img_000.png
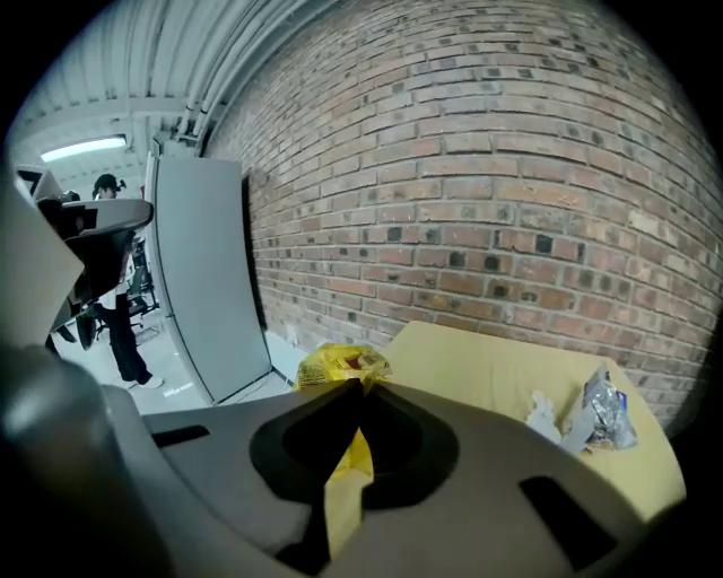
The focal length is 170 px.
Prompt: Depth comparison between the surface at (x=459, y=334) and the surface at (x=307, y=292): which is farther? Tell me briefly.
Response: The surface at (x=307, y=292) is deeper.

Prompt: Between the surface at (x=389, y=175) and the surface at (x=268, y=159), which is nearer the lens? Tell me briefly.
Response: That's the surface at (x=389, y=175).

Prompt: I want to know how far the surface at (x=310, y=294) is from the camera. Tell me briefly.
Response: It's about 75.4 centimetres away.

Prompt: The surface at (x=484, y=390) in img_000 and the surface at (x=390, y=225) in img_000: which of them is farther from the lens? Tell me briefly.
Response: The surface at (x=390, y=225) in img_000, I'd say.

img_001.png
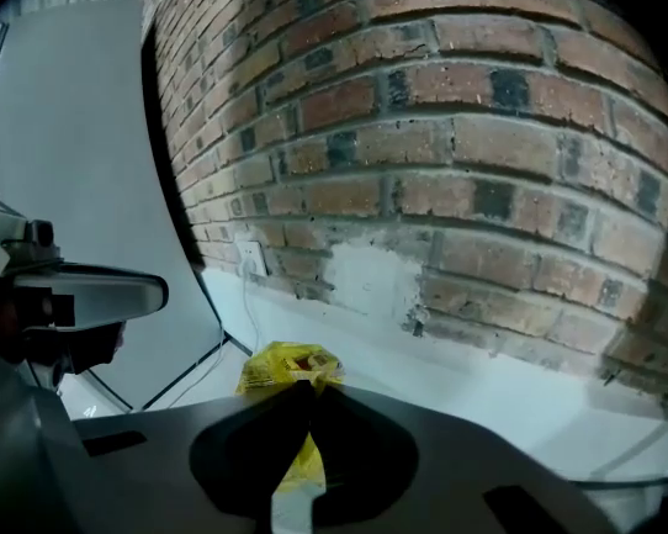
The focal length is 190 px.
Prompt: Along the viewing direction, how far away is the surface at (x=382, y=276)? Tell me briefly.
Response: Around 26.9 centimetres.

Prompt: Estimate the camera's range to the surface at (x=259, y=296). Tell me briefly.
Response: Depth: 44.1 centimetres.

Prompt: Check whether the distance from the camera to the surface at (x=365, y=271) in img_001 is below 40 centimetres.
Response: Yep.

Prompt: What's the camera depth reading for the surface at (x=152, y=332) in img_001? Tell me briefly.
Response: About 43.8 centimetres.

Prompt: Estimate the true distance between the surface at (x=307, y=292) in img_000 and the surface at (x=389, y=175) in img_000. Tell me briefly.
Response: Around 57.6 centimetres, point to point.

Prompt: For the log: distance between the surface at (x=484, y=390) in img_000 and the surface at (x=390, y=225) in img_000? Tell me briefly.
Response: My estimate is 44.9 centimetres.

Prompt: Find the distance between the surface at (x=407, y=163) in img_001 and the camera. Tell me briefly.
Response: That's 19.2 centimetres.

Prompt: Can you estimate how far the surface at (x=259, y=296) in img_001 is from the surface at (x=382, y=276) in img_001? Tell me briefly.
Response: ~31.7 centimetres

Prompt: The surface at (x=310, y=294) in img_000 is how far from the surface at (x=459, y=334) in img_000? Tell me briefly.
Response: ~61.1 centimetres

